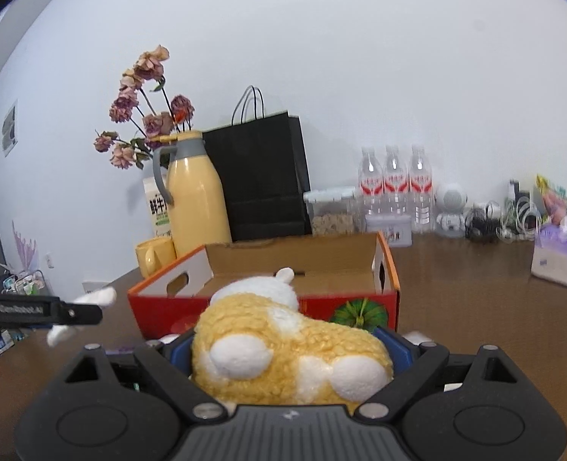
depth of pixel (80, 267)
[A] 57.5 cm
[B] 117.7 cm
B
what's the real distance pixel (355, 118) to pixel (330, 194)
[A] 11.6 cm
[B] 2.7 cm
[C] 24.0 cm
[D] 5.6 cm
C
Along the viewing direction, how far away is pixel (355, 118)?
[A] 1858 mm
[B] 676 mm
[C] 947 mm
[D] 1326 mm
B
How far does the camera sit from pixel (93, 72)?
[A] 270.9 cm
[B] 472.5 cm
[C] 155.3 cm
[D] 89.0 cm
D
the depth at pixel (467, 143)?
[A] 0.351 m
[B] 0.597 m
B
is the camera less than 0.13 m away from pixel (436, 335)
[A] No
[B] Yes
A
